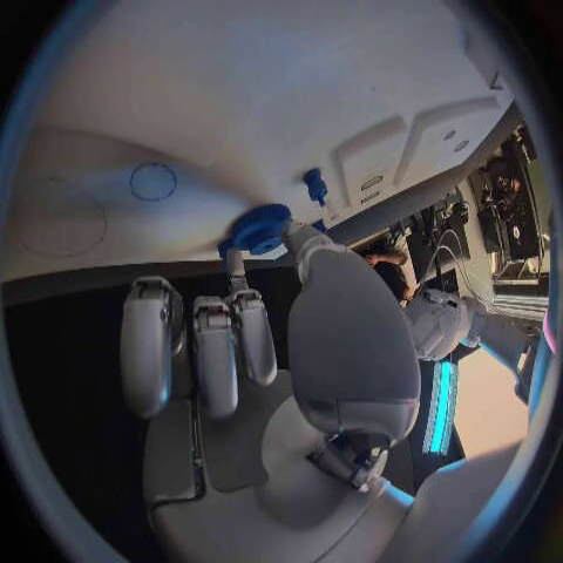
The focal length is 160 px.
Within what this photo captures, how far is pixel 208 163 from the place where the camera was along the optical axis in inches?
2.66

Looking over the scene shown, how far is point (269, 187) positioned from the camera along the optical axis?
0.351 ft

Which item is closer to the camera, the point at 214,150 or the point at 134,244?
the point at 214,150

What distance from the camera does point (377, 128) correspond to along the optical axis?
7.3 centimetres

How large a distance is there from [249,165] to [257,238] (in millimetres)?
68

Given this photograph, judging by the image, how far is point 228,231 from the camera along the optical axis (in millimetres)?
145

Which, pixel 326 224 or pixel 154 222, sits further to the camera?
pixel 326 224

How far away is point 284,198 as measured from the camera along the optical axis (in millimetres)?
130

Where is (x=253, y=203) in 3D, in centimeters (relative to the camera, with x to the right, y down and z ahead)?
(-1.8, -4.9, 12.0)

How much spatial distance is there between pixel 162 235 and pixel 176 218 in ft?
0.066

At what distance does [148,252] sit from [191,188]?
7.4cm

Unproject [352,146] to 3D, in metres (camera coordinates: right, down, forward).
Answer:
(0.052, -0.074, 0.087)

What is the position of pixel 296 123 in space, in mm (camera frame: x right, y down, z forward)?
(9, -62, 63)

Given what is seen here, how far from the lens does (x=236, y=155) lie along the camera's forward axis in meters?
0.070

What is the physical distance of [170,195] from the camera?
73mm

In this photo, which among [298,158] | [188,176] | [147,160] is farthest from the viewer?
[298,158]

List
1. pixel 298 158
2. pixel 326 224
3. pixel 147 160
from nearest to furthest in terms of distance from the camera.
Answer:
pixel 147 160 < pixel 298 158 < pixel 326 224

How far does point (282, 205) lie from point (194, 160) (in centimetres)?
8.6

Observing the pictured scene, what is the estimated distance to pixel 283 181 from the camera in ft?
0.351

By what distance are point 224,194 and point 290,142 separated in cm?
4.9

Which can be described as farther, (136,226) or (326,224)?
(326,224)

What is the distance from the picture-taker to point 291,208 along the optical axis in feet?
0.500
